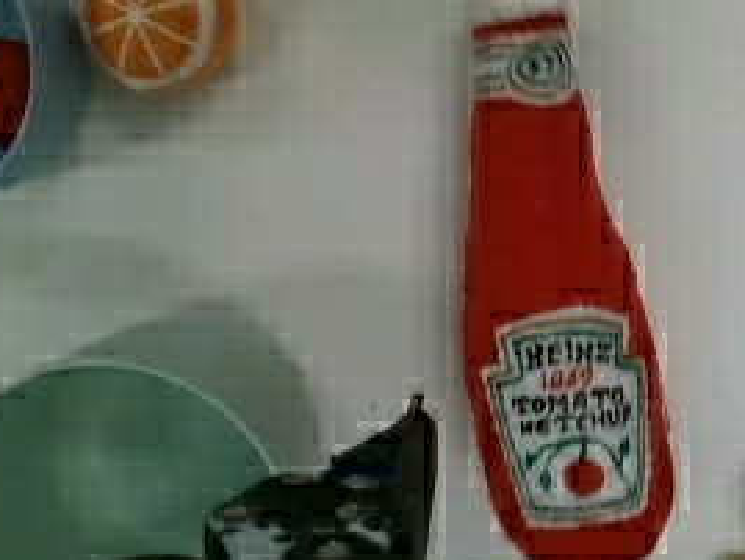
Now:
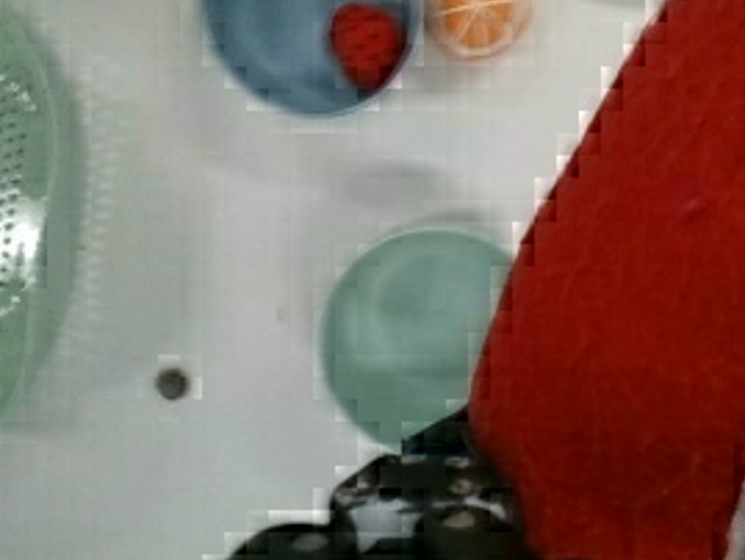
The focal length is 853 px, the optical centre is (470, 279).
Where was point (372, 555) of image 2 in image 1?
on the gripper
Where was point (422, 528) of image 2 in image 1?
on the gripper
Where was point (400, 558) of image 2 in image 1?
on the gripper
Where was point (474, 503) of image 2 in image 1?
on the gripper
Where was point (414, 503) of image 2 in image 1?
on the gripper
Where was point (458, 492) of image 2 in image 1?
on the gripper
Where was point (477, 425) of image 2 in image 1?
on the gripper
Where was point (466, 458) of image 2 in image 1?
on the gripper
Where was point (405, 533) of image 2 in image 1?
on the gripper
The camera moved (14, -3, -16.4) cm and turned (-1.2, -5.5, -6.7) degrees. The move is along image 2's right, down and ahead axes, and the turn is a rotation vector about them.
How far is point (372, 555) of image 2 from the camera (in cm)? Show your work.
Same point in image 1: it moves with the camera, so can't triangulate
Estimated depth ≈ 10.6 cm
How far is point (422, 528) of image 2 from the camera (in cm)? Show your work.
Same point in image 1: it moves with the camera, so can't triangulate
Estimated depth ≈ 10.6 cm
